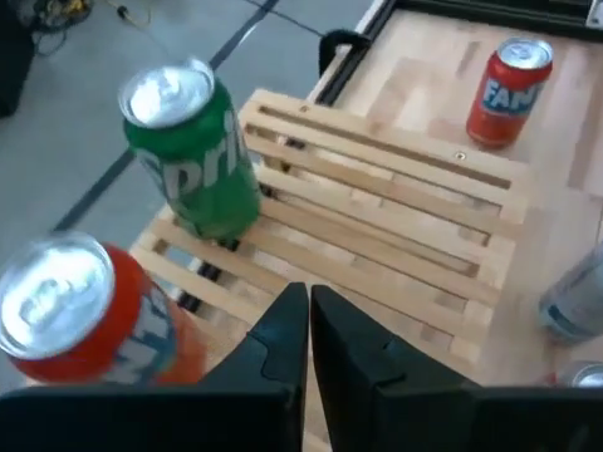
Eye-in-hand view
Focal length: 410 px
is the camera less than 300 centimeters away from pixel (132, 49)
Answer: yes
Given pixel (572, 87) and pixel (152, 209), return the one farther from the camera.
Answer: pixel (152, 209)
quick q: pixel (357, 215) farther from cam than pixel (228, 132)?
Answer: yes
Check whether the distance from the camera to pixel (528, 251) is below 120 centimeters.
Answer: yes
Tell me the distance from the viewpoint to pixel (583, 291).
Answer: 34.4 centimeters
